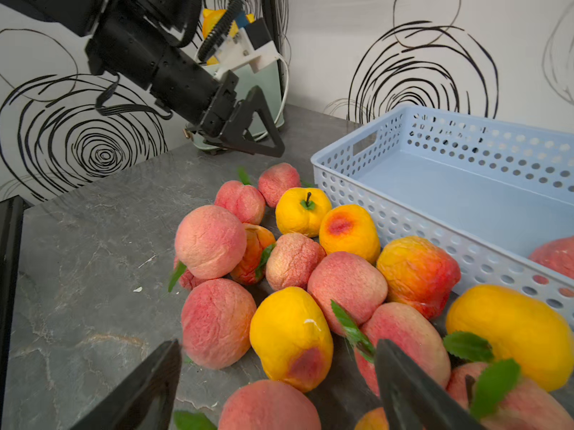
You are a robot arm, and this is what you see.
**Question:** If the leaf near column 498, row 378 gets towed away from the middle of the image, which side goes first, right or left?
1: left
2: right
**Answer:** 2

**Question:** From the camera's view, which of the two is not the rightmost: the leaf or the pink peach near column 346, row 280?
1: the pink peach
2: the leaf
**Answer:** 1

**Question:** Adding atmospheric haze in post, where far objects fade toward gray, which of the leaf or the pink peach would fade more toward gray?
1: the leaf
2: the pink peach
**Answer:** 2

